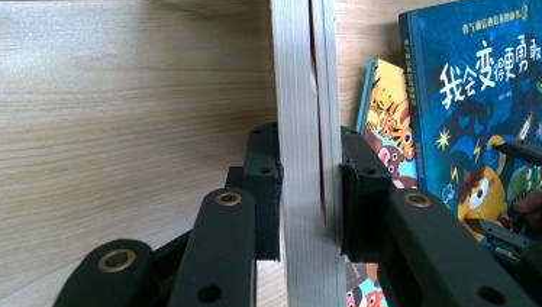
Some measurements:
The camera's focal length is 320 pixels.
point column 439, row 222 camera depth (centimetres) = 6.6
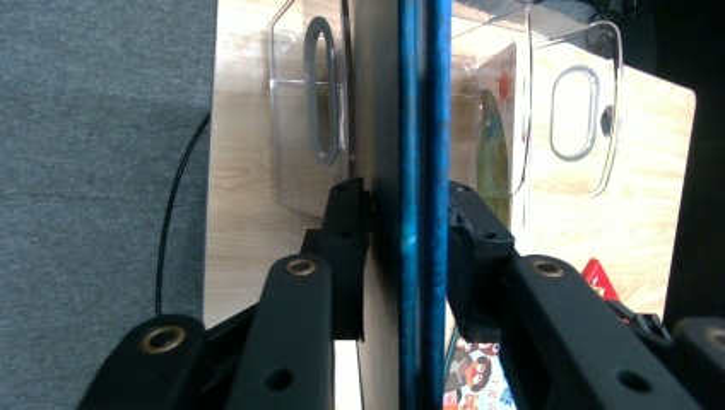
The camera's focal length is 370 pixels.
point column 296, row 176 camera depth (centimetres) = 32.6
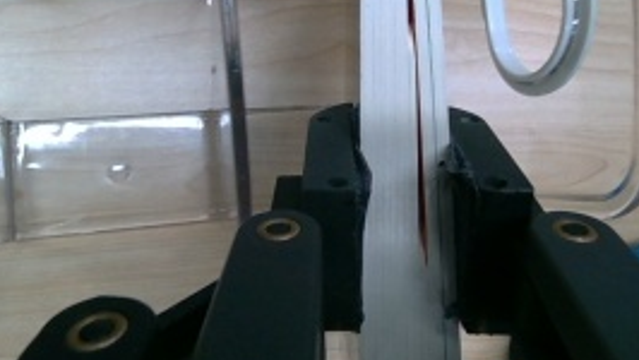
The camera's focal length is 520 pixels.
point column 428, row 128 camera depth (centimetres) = 9.6
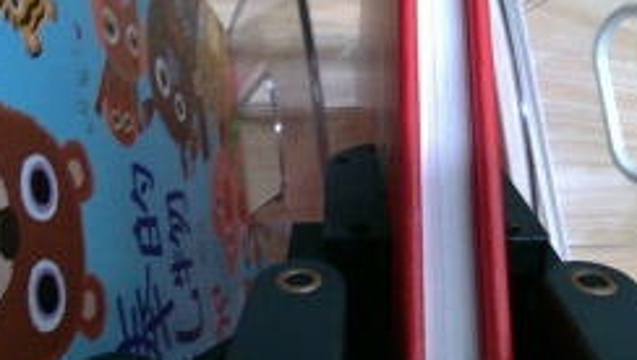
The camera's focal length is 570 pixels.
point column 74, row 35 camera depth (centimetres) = 12.1
